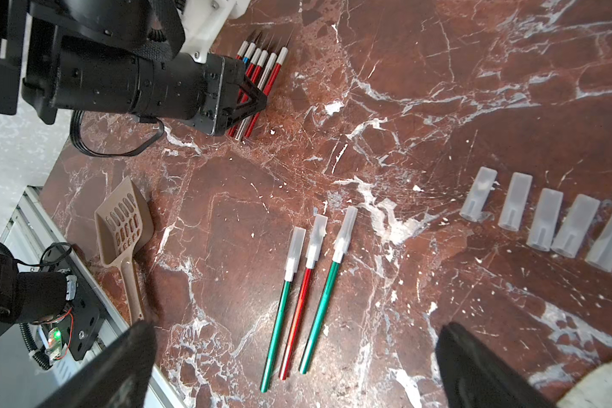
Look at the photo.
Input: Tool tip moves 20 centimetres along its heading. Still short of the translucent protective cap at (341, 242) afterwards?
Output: no
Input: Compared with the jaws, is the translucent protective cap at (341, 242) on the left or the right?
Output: right
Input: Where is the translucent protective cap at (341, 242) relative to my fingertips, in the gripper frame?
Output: 4.3 centimetres right / 8.5 centimetres down / 14.4 centimetres forward
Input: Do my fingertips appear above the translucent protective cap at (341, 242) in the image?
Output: no
